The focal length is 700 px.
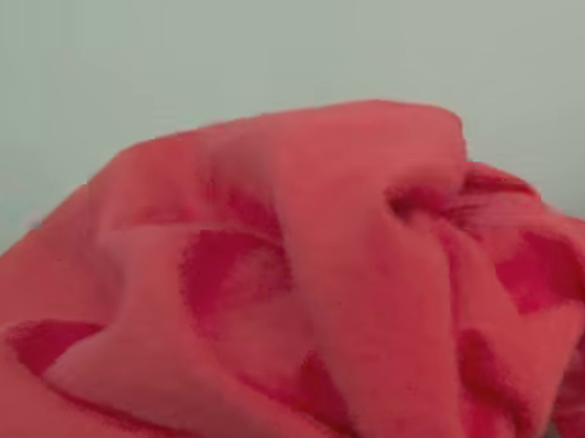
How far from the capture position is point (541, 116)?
682mm

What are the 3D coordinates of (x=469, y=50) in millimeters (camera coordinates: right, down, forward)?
(151, -149, 619)

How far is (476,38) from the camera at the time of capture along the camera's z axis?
616 mm

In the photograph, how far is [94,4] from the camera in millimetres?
505

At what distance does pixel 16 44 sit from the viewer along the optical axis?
49.8 centimetres

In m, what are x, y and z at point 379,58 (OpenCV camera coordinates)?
(0.071, -0.129, 0.591)

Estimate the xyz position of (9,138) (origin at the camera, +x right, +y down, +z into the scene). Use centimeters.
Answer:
(-17.5, -4.8, 52.0)

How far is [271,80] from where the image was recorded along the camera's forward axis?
0.567 m

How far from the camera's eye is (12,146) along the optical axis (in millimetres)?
522

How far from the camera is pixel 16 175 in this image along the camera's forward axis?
20.85 inches

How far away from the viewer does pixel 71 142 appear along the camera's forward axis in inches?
21.04

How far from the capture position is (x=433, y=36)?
0.601 metres
